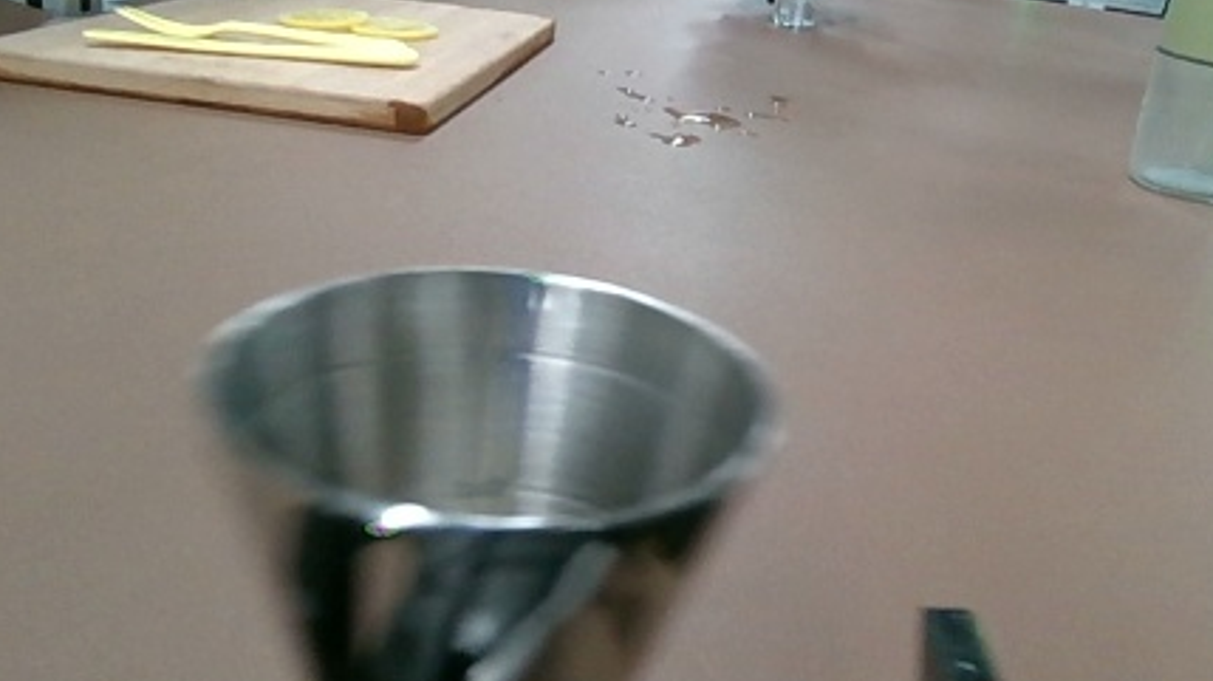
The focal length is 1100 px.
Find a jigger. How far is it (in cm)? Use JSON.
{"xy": [487, 459], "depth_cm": 11.3}
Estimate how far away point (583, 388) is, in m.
0.113
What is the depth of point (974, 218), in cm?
56.5
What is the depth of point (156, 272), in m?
0.376
